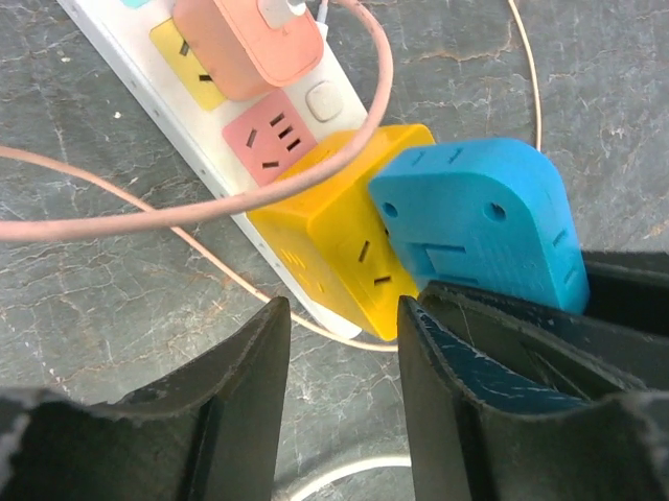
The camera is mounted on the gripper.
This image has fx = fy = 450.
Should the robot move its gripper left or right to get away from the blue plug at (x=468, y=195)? Left
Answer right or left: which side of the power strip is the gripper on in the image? Right
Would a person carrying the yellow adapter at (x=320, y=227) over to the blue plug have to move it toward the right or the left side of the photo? Right
